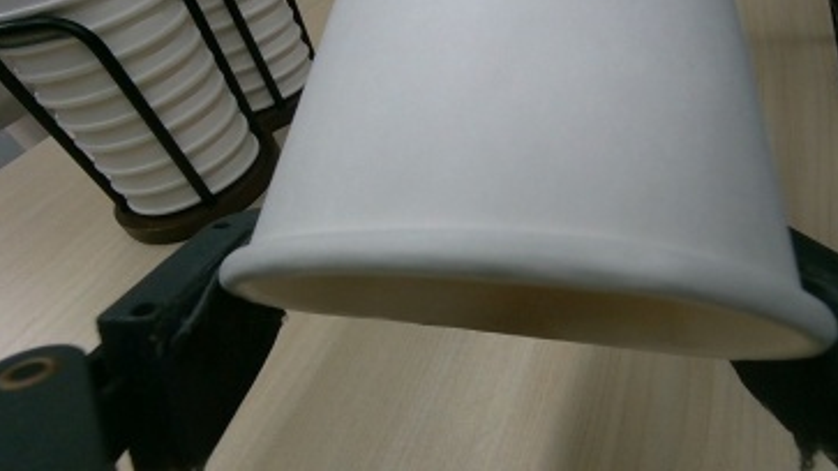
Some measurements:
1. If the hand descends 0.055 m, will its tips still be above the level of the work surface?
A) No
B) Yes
B) Yes
